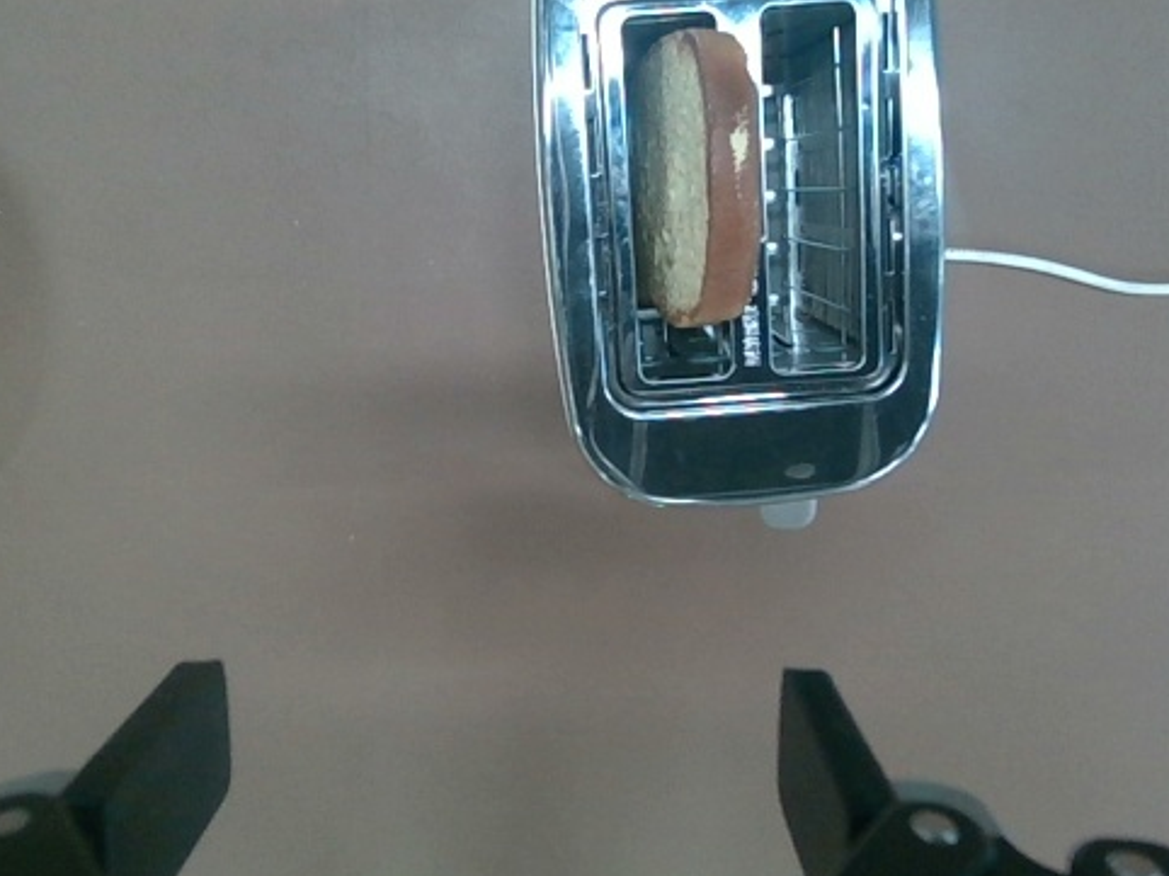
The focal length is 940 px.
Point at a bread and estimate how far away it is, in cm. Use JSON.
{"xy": [697, 100], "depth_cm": 31.4}
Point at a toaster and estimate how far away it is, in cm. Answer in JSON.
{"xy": [782, 406], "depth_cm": 36.9}
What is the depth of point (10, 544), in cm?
57.1
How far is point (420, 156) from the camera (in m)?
0.537
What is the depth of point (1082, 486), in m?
0.573
